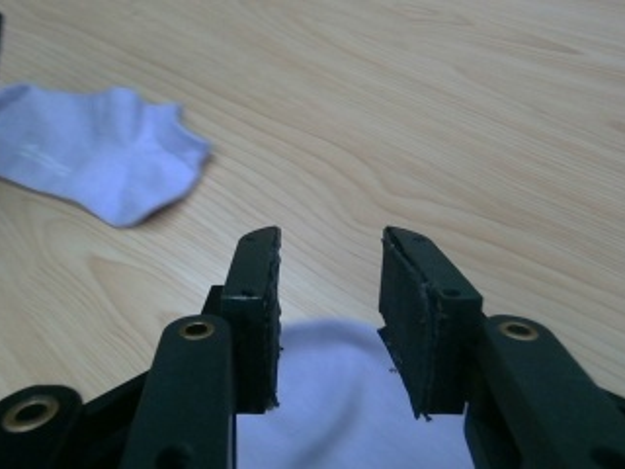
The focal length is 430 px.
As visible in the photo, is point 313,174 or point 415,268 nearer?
point 415,268

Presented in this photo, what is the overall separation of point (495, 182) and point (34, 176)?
260mm

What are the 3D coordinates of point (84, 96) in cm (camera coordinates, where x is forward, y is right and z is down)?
(28.5, -15.7, -9.5)

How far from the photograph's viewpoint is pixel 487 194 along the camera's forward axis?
0.701ft

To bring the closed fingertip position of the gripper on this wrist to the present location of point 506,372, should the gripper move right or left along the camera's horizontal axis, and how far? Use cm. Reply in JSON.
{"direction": "right", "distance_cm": 2.4}

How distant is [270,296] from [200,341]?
0.059 feet

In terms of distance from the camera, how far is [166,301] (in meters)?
0.196

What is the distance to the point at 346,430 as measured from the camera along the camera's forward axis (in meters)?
0.156

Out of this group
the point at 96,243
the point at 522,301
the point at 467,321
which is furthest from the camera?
the point at 96,243

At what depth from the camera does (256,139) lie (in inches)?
9.90

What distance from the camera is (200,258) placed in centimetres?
20.7

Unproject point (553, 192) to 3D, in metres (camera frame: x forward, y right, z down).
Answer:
(0.211, 0.117, -0.020)

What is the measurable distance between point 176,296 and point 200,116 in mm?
127

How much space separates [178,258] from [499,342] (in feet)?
0.561

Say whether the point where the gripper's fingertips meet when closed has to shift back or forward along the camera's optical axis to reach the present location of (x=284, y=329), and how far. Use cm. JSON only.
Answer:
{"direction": "forward", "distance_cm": 6.5}

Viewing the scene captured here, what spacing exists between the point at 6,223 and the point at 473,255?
0.818 feet

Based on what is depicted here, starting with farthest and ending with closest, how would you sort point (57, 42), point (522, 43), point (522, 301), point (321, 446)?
point (57, 42) → point (522, 43) → point (522, 301) → point (321, 446)

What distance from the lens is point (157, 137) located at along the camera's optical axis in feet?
0.811

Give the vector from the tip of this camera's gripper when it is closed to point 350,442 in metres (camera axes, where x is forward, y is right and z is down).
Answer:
(0.042, 0.010, 0.069)

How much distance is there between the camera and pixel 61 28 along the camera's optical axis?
352mm

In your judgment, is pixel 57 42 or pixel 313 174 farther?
pixel 57 42

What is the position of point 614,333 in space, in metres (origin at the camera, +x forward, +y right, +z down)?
(0.171, 0.118, 0.039)

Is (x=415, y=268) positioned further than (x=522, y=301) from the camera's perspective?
No

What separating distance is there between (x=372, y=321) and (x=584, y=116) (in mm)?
169

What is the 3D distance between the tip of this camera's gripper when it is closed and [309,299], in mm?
81

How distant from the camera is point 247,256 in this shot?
86 millimetres

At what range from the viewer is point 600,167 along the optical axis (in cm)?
21.7
